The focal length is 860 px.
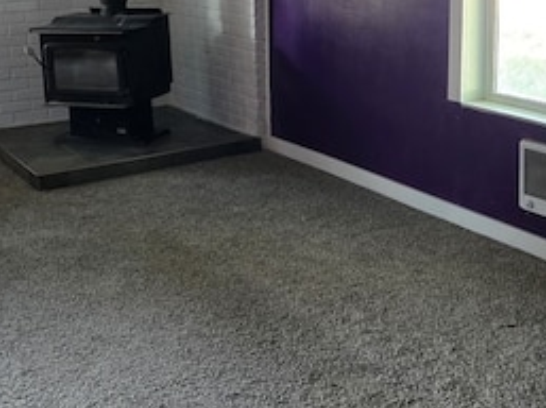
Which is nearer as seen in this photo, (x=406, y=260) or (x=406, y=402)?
(x=406, y=402)

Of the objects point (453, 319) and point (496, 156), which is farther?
point (496, 156)

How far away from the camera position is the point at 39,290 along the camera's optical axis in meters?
3.48

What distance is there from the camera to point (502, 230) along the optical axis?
3.72 m

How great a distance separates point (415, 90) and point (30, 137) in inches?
102

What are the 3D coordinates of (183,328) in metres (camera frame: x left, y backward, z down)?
(0.31, -3.12, 0.42)

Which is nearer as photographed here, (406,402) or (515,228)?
(406,402)

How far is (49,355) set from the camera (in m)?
2.98

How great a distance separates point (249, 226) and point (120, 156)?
121cm

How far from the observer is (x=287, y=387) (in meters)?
2.73

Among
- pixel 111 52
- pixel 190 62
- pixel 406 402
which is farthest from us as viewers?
pixel 190 62

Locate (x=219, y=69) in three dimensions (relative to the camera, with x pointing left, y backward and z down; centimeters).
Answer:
(34, -553, -87)

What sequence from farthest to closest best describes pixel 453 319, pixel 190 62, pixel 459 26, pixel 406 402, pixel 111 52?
1. pixel 190 62
2. pixel 111 52
3. pixel 459 26
4. pixel 453 319
5. pixel 406 402

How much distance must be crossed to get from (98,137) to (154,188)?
0.85 meters

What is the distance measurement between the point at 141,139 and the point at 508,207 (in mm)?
2359

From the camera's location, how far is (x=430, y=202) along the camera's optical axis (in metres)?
4.10

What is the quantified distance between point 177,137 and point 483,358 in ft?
9.49

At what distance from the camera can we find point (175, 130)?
544cm

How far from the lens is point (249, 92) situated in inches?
207

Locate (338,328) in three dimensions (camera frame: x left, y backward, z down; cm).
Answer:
(-23, -307, 42)

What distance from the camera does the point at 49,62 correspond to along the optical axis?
5045mm

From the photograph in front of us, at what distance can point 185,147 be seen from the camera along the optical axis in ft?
16.6

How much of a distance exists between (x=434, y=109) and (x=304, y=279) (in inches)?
41.9
